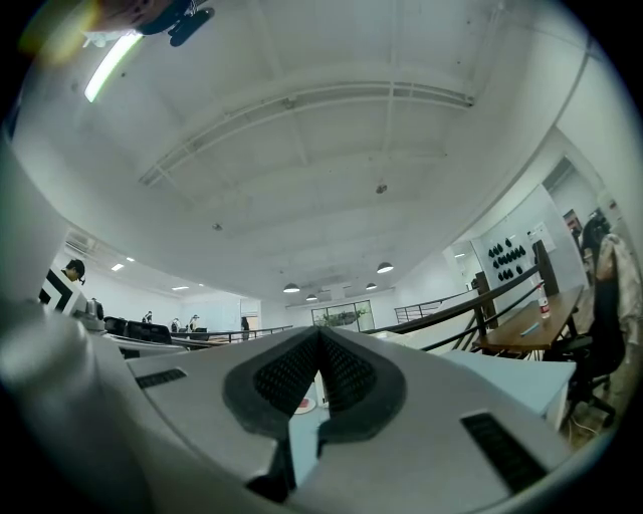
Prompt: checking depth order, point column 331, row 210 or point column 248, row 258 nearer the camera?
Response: point column 331, row 210

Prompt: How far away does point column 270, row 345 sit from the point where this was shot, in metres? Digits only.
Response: 0.07

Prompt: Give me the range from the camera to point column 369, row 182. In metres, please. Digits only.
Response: 2.95

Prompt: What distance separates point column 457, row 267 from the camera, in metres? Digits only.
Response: 3.17

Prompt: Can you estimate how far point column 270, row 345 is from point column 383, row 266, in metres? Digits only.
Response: 4.52

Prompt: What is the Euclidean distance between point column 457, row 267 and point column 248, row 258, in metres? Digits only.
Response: 5.77

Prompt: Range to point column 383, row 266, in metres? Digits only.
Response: 4.22

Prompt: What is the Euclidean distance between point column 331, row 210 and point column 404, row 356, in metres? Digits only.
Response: 3.65

